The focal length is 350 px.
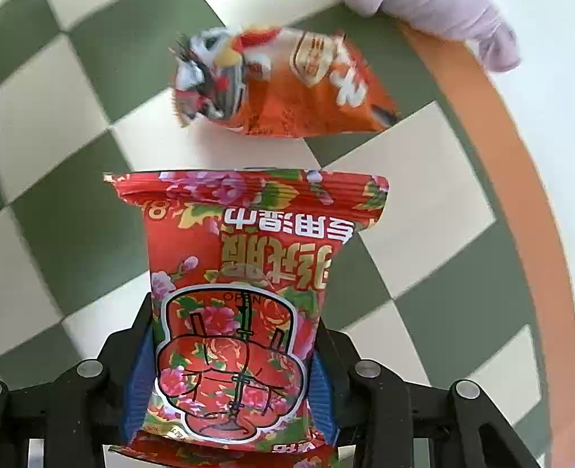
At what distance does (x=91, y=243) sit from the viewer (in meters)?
0.17

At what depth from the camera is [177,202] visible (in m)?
0.09

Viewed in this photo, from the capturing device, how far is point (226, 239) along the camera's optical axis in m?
0.09

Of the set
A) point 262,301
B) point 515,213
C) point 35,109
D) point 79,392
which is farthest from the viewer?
point 515,213

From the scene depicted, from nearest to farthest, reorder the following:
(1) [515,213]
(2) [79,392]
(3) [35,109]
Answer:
(2) [79,392], (3) [35,109], (1) [515,213]

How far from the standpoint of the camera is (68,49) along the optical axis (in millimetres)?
161

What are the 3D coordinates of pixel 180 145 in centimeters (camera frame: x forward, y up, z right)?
(17.1, 4.6, -5.5)

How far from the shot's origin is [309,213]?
8.9 cm

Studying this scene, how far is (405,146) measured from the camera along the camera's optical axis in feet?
0.59

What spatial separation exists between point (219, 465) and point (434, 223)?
0.504ft

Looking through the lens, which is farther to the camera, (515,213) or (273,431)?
(515,213)

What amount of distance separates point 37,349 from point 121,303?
7.0 centimetres

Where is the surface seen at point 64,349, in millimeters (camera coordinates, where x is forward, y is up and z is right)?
(166, -70, -127)

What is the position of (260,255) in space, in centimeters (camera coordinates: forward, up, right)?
(8.8, -0.5, -0.7)

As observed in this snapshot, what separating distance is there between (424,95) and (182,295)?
17.1 centimetres

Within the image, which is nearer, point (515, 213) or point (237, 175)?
point (237, 175)

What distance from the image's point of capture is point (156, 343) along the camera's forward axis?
90mm

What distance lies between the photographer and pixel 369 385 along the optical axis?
75 millimetres

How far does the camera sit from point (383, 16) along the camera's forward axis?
0.18m

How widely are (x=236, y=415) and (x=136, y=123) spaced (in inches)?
5.98

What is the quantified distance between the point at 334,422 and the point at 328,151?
0.444 feet

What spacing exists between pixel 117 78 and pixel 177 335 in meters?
0.15

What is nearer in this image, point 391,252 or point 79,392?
point 79,392
